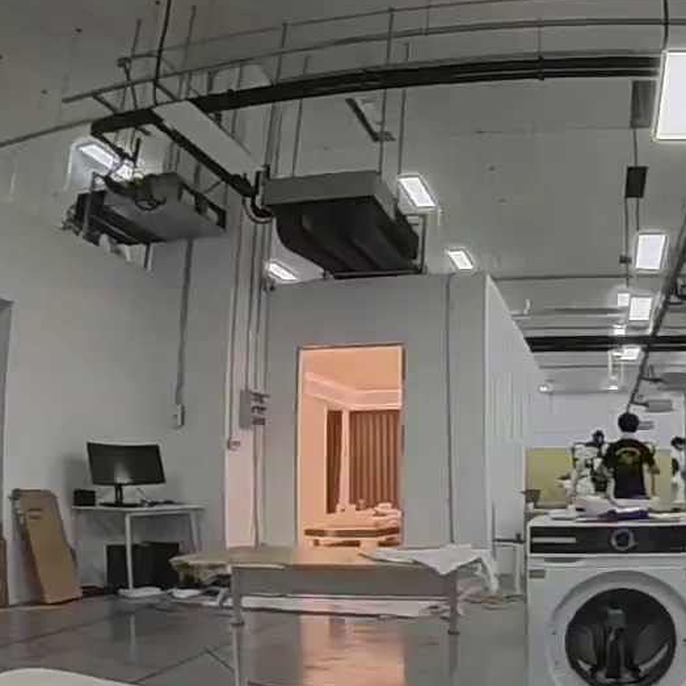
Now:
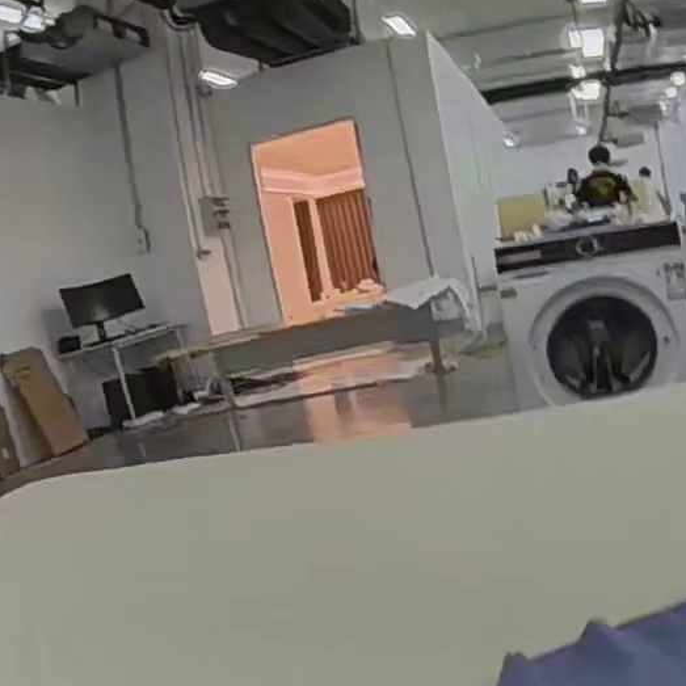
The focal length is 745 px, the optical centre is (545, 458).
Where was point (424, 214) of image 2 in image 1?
[453, 450]
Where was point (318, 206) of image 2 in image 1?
[351, 418]
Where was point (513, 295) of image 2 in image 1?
[541, 576]
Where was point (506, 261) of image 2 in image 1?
[540, 541]
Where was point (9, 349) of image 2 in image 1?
[26, 485]
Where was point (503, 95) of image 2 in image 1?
[545, 344]
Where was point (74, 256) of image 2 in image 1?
[108, 413]
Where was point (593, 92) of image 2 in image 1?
[632, 354]
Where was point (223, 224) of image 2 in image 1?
[258, 420]
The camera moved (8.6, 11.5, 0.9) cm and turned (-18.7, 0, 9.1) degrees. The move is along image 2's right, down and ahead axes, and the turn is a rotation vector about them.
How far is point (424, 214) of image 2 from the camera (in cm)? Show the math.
Same point in image 1: (453, 450)
Lens distortion: too large to triangulate
Depth: about 702.4 cm
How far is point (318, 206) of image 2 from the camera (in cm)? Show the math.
Same point in image 1: (351, 418)
Lens distortion: too large to triangulate
Depth: about 732.1 cm
